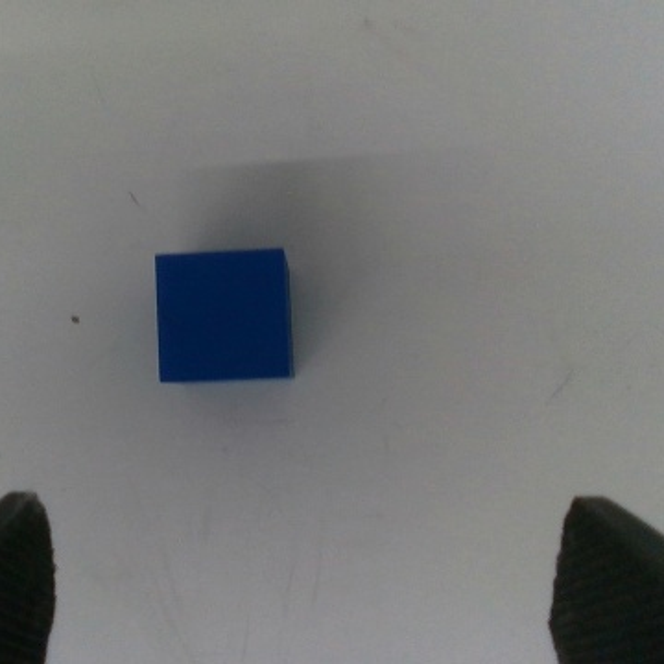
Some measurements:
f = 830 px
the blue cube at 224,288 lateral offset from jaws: 0.020 m left
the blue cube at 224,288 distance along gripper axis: 0.197 m
